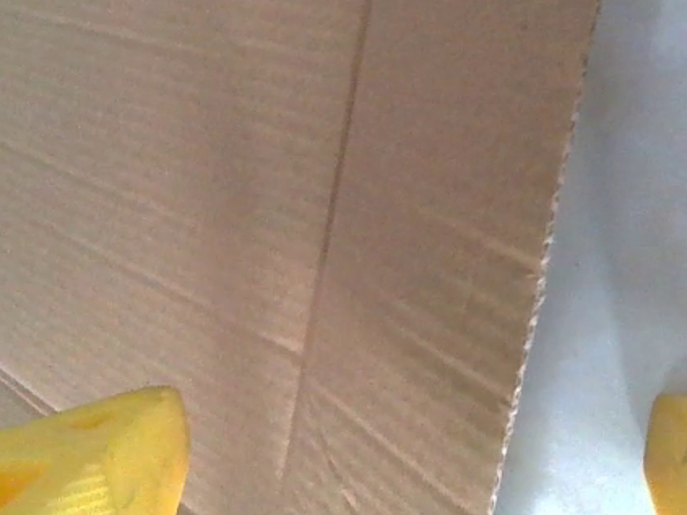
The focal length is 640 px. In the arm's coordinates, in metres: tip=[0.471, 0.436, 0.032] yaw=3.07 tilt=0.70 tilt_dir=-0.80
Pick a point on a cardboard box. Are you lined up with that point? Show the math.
Cardboard box: at (244, 41)
Going straight down, the gripper lands at: (473, 387)
Error right in the picture ≈ -0.050 m
Error up in the picture ≈ 0.064 m
Picture right, in the arm's axes = (cos(yaw), sin(yaw)) = (cos(3.07), sin(3.07)) = (-0.997, 0.072)
Picture up, in the arm's axes = (-sin(yaw), cos(yaw)) = (-0.072, -0.997)
Move = error right × picture right + error up × picture up = -0.050 × (-0.997, 0.072) + 0.064 × (-0.072, -0.997) = (0.045, -0.067) m
Goal = tip + move = (0.471, 0.436) + (0.045, -0.067) = (0.516, 0.369) m
Length of the move = √(0.045² + (-0.067)²) = 0.081 m
Lined up (within 0.02 m)? 0.081 ≥ 0.02, so no
